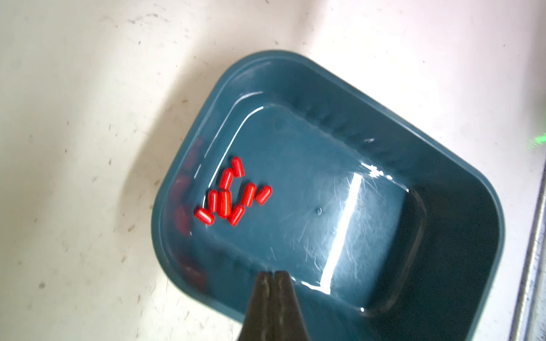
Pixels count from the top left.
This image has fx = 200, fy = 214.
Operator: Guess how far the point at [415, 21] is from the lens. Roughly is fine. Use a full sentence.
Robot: The point at [415, 21] has a depth from the camera of 9 in.
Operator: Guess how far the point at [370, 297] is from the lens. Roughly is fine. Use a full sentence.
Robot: The point at [370, 297] has a depth from the camera of 8 in.
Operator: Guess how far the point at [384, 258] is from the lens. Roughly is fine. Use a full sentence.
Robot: The point at [384, 258] has a depth from the camera of 8 in.
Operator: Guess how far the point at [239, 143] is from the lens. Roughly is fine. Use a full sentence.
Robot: The point at [239, 143] has a depth from the camera of 8 in.
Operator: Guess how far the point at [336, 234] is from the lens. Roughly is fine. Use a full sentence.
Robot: The point at [336, 234] has a depth from the camera of 8 in.
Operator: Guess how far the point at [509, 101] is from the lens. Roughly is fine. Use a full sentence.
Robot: The point at [509, 101] has a depth from the camera of 9 in.
